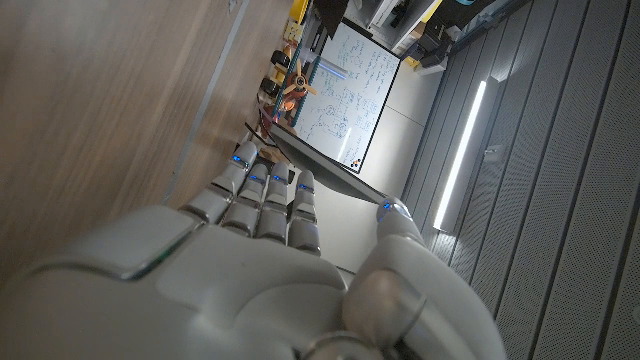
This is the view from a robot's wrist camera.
Say the depth of the spot at (462, 128). Roughly is fine. Spell it out. Seven feet.
Out of the spot at (486, 18) and the spot at (127, 145), which one is the farther away? The spot at (486, 18).
Depth to the spot at (535, 73), please. Roughly is fine. Spell it out. Five feet.
